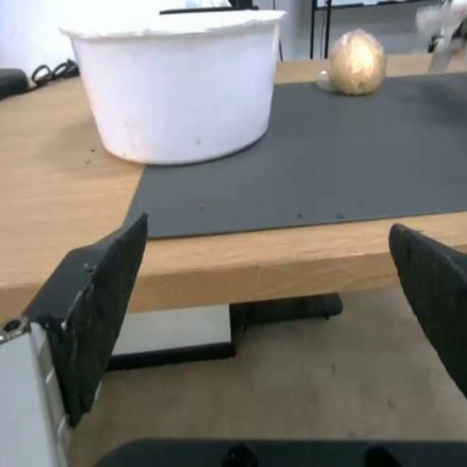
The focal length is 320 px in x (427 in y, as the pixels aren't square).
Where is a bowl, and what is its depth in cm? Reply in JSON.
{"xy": [178, 83], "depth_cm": 26.3}
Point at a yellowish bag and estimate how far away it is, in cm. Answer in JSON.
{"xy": [357, 61], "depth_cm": 45.6}
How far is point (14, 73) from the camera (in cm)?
60.0
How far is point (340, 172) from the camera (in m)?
0.289
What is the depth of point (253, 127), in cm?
32.8
